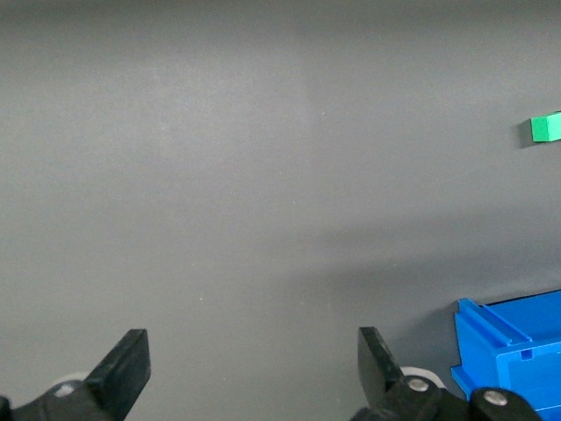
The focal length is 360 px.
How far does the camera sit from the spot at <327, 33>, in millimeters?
I'd estimate 506 millimeters.
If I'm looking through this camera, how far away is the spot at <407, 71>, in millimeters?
514 millimeters.
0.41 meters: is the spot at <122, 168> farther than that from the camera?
Yes
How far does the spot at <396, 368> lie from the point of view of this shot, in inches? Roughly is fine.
About 5 inches.
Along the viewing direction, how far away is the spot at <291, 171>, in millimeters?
Depth: 536 millimeters.
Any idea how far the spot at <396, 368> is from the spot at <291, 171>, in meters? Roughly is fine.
Somewhere around 0.43 meters.
